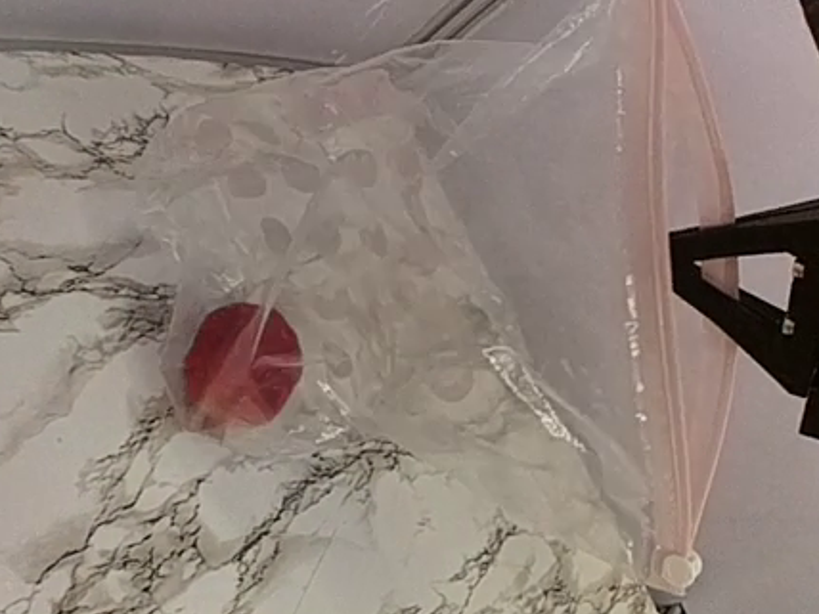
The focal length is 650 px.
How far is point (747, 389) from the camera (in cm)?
61.9
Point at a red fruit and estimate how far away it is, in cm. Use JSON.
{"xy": [242, 379], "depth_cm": 35.8}
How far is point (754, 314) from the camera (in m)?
0.21
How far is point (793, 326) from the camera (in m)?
0.19
